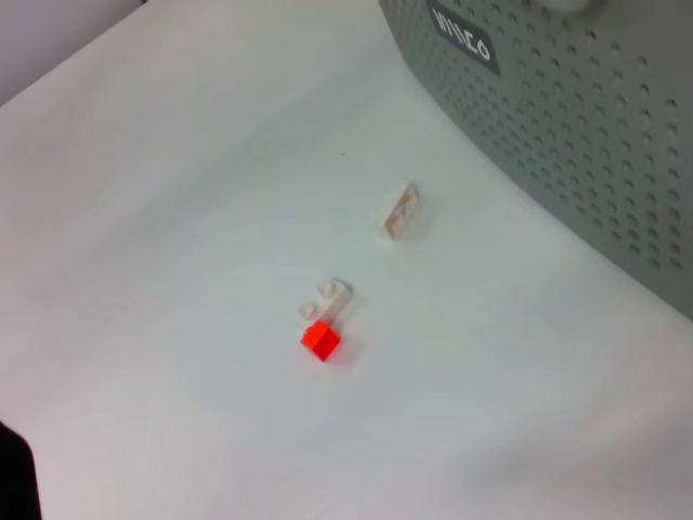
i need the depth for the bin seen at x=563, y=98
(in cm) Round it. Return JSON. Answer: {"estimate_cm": 24}
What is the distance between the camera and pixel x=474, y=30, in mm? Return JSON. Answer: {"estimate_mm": 270}
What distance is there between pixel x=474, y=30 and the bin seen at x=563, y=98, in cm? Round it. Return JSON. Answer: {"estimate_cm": 5}
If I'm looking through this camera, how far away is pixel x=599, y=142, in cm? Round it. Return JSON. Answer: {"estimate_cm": 24}
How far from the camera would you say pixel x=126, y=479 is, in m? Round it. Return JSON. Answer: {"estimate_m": 0.36}
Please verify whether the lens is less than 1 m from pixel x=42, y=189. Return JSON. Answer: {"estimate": true}
